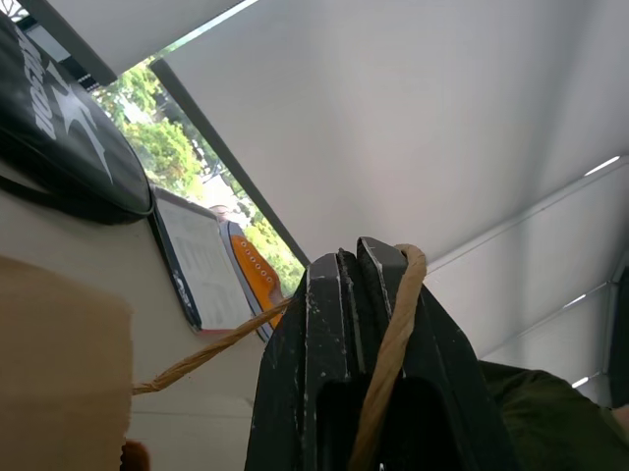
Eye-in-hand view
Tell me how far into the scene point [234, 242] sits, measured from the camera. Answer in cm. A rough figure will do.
80cm.
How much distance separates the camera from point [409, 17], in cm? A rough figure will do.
81cm.
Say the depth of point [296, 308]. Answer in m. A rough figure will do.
0.07m.
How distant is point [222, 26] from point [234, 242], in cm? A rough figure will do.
41cm.
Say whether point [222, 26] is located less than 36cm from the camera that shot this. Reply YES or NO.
NO.
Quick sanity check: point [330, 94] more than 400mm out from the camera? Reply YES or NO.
YES.
